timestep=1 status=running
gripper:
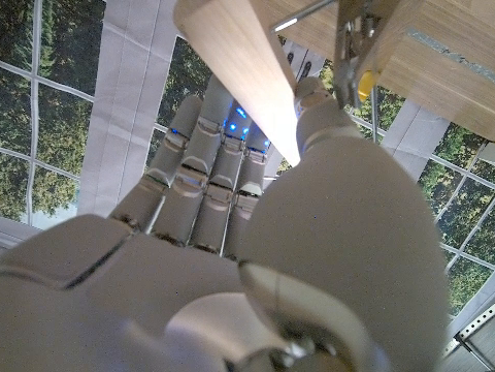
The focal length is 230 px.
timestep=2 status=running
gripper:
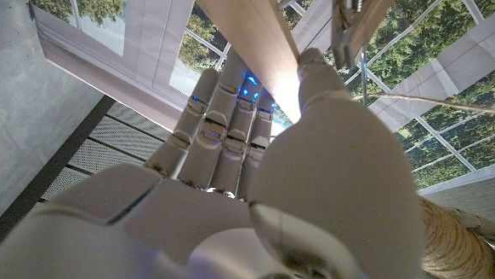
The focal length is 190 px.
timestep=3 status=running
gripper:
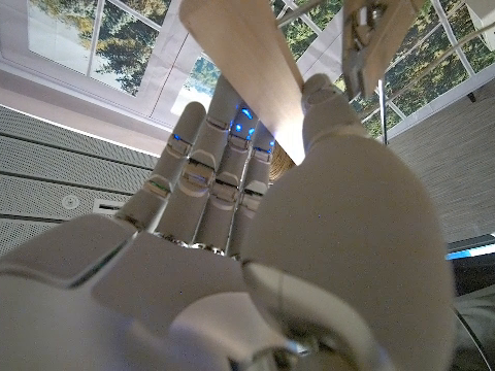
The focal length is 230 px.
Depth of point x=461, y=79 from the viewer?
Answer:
About 812 mm
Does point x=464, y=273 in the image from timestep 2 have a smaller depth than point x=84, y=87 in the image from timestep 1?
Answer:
Yes
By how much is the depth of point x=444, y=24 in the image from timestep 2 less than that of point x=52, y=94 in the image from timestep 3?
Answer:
169 mm
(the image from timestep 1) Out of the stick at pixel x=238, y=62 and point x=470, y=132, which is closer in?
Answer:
The stick at pixel x=238, y=62
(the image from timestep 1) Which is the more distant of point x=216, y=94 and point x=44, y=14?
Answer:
Point x=44, y=14
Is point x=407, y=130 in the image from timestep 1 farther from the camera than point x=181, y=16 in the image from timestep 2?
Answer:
Yes
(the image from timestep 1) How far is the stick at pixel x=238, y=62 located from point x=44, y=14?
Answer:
About 643 mm
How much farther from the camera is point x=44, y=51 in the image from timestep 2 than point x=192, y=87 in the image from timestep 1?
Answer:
106 mm
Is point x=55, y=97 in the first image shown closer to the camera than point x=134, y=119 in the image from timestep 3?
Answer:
Yes
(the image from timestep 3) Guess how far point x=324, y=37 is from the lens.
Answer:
About 613 mm
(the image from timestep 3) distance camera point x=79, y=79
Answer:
About 589 mm
